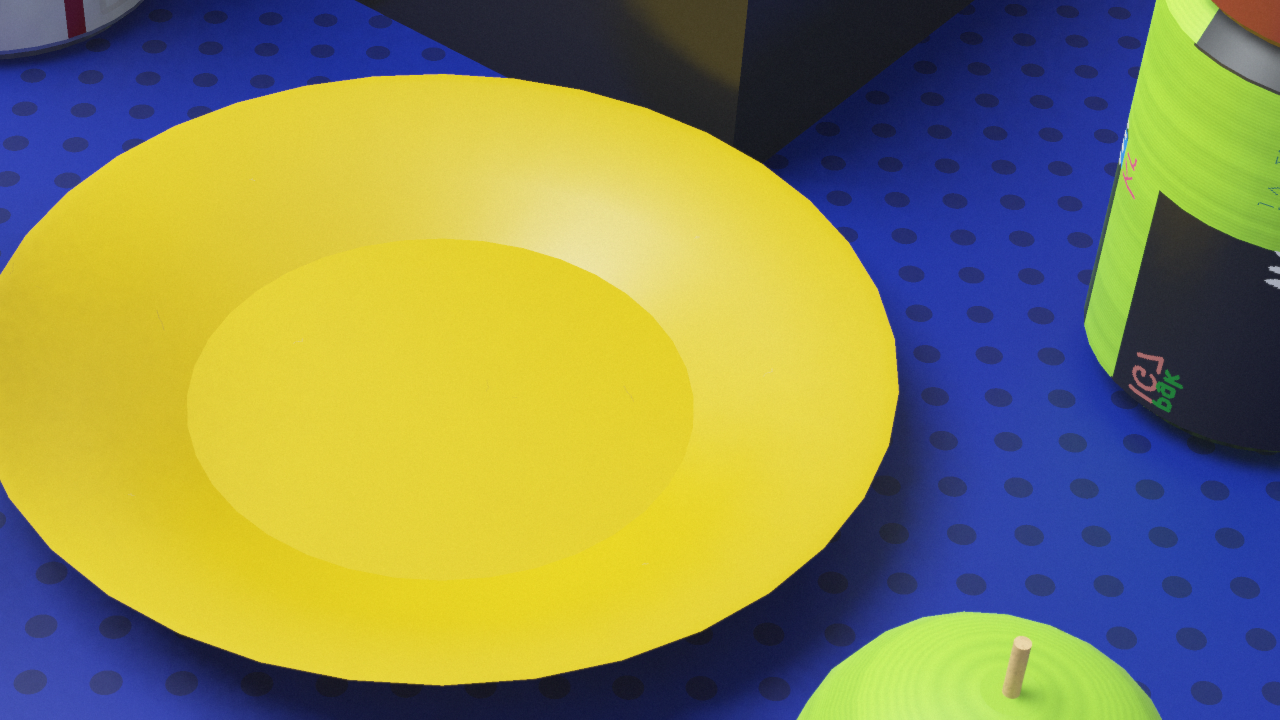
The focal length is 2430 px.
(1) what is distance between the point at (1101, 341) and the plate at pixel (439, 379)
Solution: 0.127 m
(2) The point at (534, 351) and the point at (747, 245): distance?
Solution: 0.048 m
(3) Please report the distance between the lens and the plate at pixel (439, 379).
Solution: 0.456 m
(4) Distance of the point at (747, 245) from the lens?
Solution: 0.476 m
